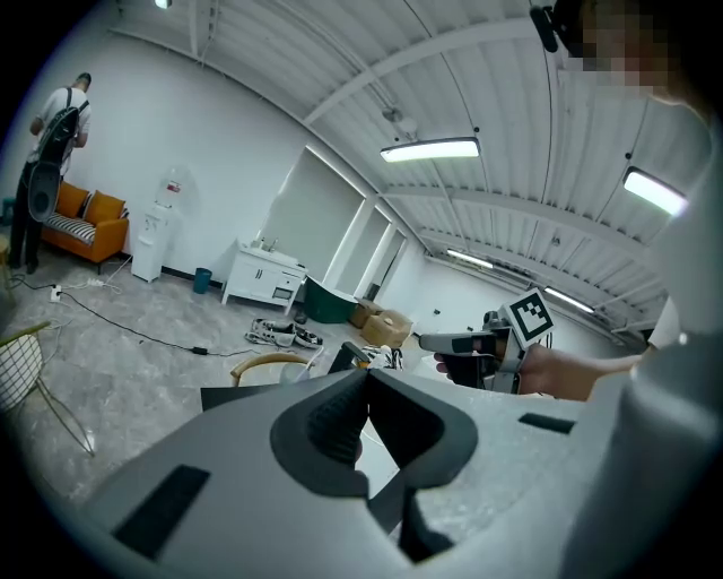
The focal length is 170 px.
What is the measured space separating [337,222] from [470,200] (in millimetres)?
2234

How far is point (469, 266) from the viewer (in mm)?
4441

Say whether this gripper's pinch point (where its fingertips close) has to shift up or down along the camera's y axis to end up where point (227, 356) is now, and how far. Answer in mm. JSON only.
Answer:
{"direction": "down", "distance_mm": 538}

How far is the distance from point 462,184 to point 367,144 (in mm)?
1471

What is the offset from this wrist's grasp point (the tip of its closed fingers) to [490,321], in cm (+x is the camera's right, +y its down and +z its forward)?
(18.1, -0.2, 10.7)

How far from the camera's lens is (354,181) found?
287.2 cm

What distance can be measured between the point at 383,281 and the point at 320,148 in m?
3.553

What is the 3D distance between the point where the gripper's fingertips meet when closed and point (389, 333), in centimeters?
286.8

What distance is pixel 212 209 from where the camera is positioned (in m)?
1.645

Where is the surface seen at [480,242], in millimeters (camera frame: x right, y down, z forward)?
(2532, -970, 3210)

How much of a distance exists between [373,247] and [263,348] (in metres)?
3.115

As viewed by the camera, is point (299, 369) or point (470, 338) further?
point (299, 369)

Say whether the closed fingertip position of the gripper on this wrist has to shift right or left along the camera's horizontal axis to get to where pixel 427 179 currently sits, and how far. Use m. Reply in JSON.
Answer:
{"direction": "right", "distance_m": 0.969}

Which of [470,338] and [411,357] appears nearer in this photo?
[470,338]

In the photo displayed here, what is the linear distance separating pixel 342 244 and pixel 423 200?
177.1 cm

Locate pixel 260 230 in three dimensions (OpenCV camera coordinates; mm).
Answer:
(-1520, -843, 2220)

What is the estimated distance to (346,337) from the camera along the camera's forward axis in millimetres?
2740

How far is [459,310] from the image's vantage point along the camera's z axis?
454.3cm

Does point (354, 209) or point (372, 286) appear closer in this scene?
point (354, 209)

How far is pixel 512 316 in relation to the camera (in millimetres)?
172

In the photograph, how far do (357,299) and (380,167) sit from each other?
8.463 feet

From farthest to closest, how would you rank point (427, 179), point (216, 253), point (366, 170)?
point (366, 170), point (427, 179), point (216, 253)

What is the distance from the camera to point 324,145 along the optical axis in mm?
2256

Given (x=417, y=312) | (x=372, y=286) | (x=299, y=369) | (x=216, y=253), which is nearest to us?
(x=299, y=369)

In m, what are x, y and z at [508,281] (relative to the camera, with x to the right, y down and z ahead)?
(3.685, -0.160, 3.561)

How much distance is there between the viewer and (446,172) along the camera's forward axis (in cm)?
190.8

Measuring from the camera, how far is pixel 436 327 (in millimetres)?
4878
